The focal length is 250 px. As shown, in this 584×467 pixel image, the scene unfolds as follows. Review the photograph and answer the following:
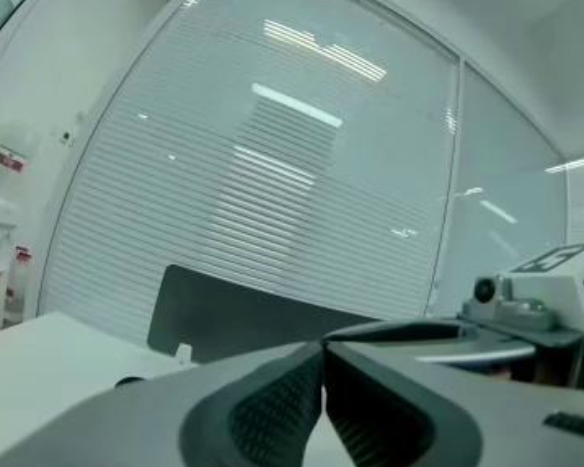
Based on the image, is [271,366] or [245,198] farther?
[245,198]

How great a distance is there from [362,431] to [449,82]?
1314mm

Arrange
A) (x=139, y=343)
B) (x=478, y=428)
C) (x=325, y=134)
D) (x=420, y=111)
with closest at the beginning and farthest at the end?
(x=478, y=428), (x=139, y=343), (x=325, y=134), (x=420, y=111)

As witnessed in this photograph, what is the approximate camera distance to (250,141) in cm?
67.7

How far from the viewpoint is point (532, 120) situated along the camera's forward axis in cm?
103.1

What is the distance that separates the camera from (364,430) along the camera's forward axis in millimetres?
75

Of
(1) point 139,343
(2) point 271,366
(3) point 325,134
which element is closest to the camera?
(2) point 271,366

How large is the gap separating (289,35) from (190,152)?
551 millimetres

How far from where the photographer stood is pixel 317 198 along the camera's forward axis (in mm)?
704

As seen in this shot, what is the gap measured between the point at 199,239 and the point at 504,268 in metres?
1.227

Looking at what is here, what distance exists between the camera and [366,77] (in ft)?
2.558

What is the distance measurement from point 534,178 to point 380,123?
1.086 m

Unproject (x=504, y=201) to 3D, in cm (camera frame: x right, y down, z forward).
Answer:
(99.5, -14.5, 90.5)

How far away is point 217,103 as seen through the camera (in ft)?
2.181

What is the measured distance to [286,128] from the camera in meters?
0.701

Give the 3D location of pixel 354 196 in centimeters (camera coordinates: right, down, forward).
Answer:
(19.1, -11.3, 72.9)

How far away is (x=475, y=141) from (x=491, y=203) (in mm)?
294

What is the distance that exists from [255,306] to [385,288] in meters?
0.402

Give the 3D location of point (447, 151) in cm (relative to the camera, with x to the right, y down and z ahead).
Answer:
(61.5, -33.0, 83.4)

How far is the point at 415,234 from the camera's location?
2.514 ft

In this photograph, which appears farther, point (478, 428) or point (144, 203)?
point (144, 203)

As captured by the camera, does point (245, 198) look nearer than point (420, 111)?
Yes

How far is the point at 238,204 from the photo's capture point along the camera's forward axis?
25.88 inches
